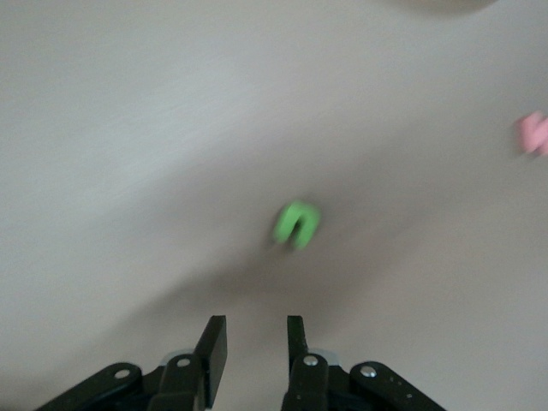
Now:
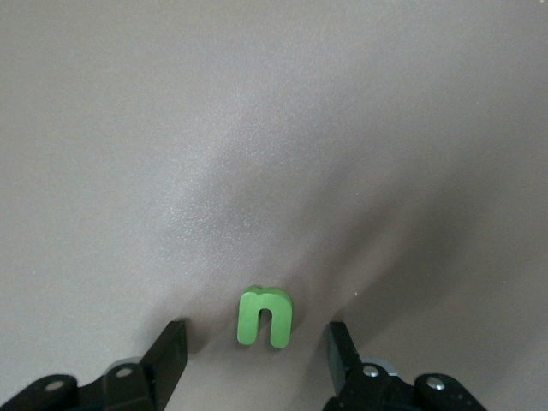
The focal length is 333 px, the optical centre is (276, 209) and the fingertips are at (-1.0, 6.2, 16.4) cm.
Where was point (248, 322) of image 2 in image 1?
[286, 226]
